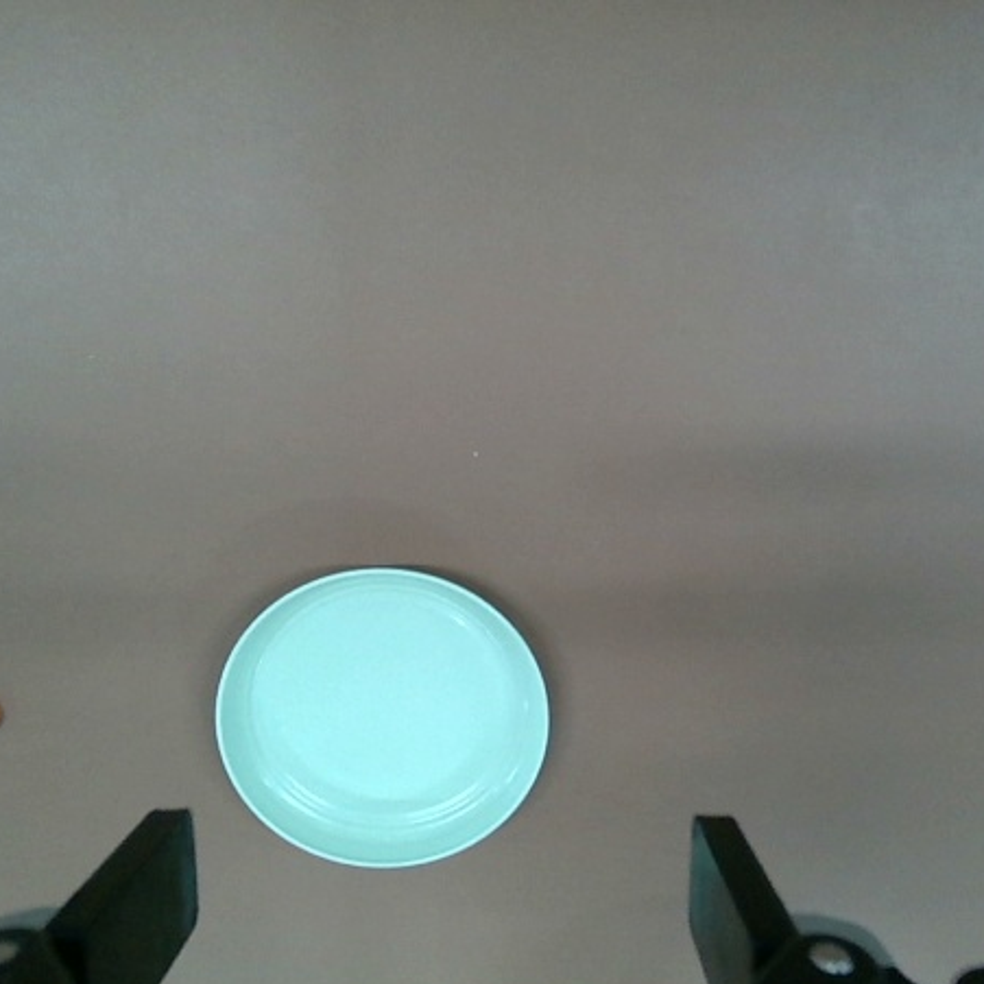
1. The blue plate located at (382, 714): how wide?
My estimate is 19.5 cm.
